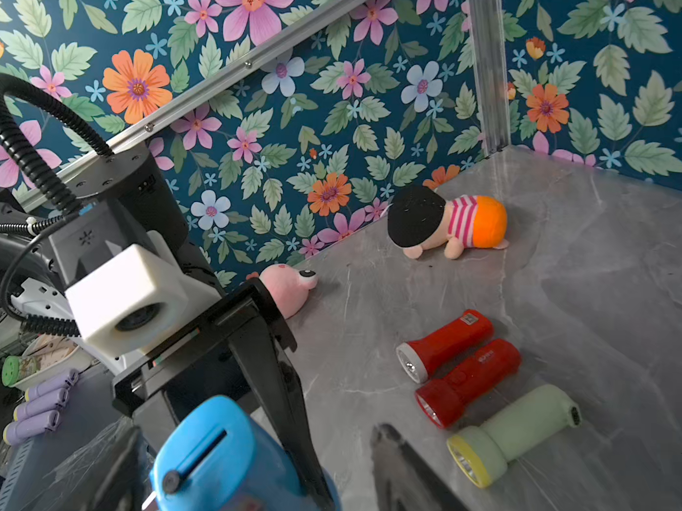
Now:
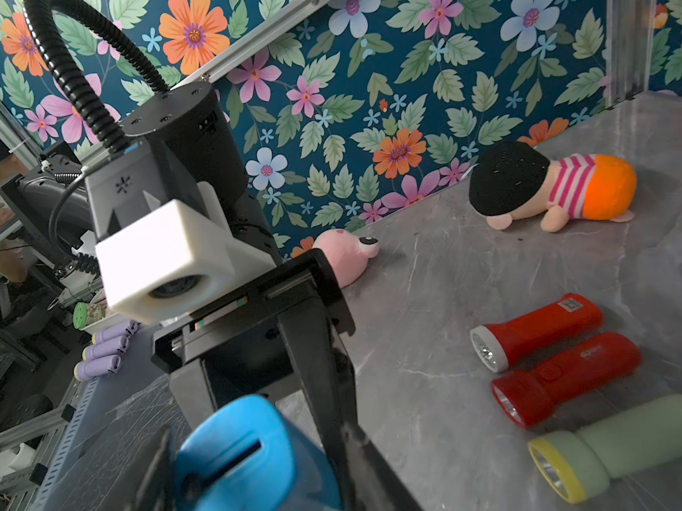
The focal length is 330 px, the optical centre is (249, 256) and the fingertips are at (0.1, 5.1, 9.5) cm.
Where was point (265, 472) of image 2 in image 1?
[232, 454]
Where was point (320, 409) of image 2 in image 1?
[274, 411]
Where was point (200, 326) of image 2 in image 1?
[157, 362]
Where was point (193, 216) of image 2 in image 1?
[150, 256]
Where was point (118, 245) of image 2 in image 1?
[87, 287]
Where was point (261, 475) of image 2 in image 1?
[228, 457]
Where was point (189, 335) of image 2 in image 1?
[148, 372]
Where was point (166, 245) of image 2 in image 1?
[130, 279]
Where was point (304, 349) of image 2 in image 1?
[254, 363]
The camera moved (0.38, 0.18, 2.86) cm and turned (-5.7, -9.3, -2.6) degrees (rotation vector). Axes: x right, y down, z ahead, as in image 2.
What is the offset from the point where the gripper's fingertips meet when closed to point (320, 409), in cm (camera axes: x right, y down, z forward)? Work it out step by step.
In image 1: (274, 411)
Lens distortion: small, but non-square pixels can throw off triangulation
Estimated depth ≈ 12.1 cm
Right of the camera ≈ 2.6 cm
Down from the camera ≈ 5.3 cm
Offset = (right, down, depth) - fingertips = (2.6, 5.3, 12.1) - (0.1, 5.1, 9.5) = (2.5, 0.2, 2.6) cm
Between the fingers? no
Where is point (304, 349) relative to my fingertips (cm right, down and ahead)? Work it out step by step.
In image 1: (254, 363)
Lens distortion: small, but non-square pixels can throw off triangulation
Estimated depth ≈ 13.4 cm
Right of the camera ≈ 2.2 cm
Down from the camera ≈ 3.6 cm
Offset = (right, down, depth) - fingertips = (2.2, 3.6, 13.4) - (0.1, 5.1, 9.5) = (2.1, -1.5, 3.9) cm
Between the fingers? no
